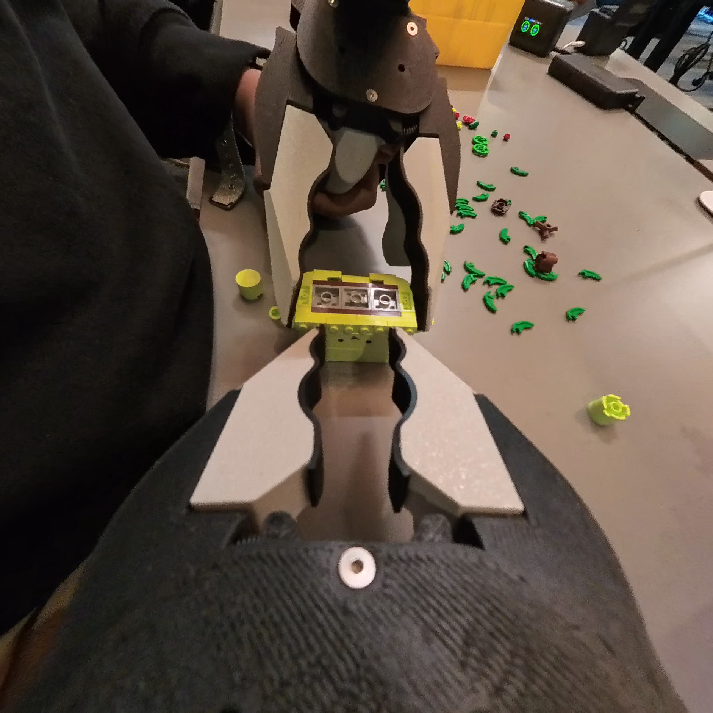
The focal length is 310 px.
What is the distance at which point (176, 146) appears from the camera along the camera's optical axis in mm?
248

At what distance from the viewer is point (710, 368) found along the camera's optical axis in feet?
0.730

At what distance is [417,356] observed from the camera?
0.109m

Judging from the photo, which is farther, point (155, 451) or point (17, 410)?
point (155, 451)

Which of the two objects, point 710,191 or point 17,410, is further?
point 710,191

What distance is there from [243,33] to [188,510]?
0.626 meters

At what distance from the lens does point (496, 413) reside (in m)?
0.085

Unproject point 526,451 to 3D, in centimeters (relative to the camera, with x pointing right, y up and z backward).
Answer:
(4.2, -2.3, -7.5)

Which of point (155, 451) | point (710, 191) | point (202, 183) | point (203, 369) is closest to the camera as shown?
point (155, 451)

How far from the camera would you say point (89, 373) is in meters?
0.117

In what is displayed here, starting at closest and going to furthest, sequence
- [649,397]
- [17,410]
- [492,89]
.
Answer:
1. [17,410]
2. [649,397]
3. [492,89]

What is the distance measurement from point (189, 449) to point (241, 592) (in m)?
0.039

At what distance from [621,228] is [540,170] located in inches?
4.20

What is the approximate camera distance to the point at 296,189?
0.475ft

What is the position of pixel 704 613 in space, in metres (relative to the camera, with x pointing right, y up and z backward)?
(0.166, -0.123, -0.144)

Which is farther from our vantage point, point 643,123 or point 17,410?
point 643,123

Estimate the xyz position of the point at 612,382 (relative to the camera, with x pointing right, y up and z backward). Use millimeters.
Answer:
(175, -18, -207)

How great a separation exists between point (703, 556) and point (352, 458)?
0.189m

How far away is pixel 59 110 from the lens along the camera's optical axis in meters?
0.134

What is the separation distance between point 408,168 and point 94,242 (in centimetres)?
14.9

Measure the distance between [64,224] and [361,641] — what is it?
6.47 inches

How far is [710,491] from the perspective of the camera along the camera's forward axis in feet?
0.576

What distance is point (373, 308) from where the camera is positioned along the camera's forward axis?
16.5cm
